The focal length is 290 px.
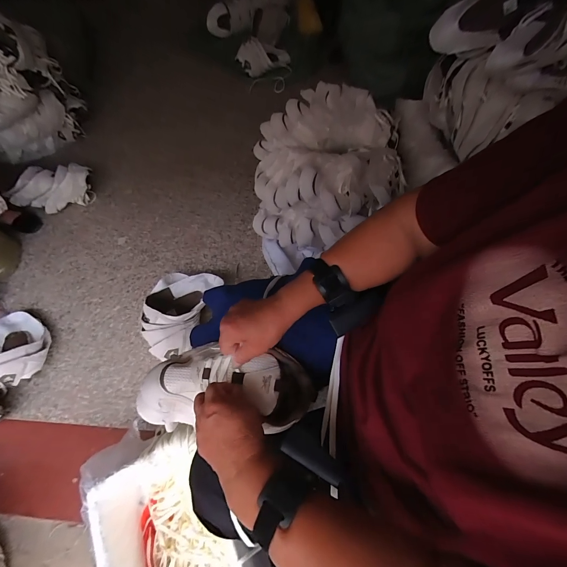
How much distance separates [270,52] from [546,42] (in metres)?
1.163

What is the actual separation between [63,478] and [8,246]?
845mm

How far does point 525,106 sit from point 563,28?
0.130 m

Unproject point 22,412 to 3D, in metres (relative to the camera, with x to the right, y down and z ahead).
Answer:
(-0.764, 0.378, 0.848)

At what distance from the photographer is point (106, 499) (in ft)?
2.000

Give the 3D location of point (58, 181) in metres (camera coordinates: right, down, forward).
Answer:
(-0.886, -0.402, 1.142)

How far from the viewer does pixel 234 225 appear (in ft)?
3.568

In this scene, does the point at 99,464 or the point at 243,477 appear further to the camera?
the point at 99,464

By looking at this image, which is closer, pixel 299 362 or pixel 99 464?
pixel 299 362

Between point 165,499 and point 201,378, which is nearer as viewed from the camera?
point 201,378

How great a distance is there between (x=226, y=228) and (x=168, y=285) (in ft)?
1.011

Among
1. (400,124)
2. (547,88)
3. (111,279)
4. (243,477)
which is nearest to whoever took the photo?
(243,477)

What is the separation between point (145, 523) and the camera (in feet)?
2.259

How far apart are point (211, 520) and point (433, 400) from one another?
1.147 ft

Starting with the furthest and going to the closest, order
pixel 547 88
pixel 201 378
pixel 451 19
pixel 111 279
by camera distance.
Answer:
1. pixel 111 279
2. pixel 451 19
3. pixel 547 88
4. pixel 201 378

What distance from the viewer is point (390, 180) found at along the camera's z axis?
0.788m

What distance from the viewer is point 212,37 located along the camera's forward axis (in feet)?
5.563

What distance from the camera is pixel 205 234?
1.082 meters

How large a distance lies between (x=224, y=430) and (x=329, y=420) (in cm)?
15.5

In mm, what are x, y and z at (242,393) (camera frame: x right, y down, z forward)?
(-55, 147, 389)

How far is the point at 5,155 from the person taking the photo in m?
1.268

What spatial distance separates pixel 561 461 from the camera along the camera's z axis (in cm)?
16.4

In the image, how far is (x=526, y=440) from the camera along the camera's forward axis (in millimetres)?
182
